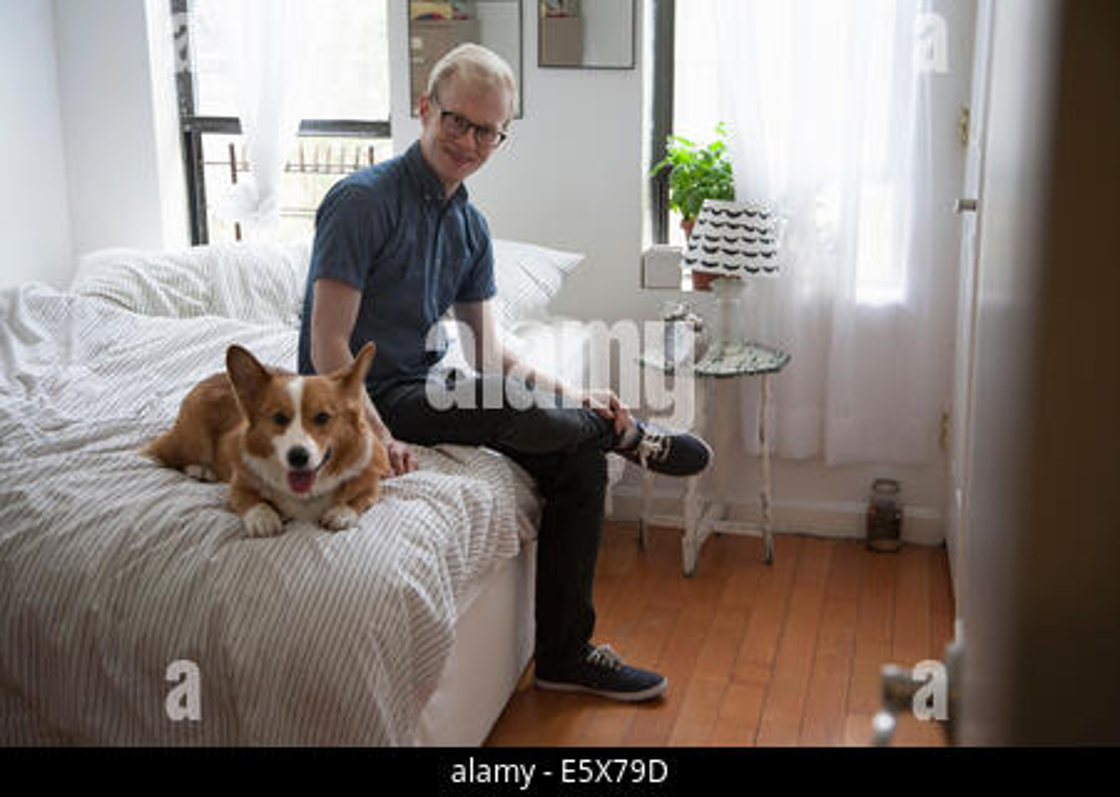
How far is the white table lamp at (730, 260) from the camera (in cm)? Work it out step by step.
Opposite edges: (767, 210), (710, 355)
Physical span ~ 37.9 cm
Apparent span = sqrt((767 - 710)**2 + (355 - 210)**2) = 156 px
Focal length ~ 1190 px
Distance from the camera = focal length * physical span / apparent span = 1190 * 37.9 / 156 = 289.1 cm
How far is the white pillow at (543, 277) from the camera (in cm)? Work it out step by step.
Opposite edges: (494, 258), (583, 258)
Physical span ~ 23.6 cm
Apparent span = 583 - 494 = 89 px
Distance from the camera = focal length * physical span / apparent span = 1190 * 23.6 / 89 = 315.6 cm
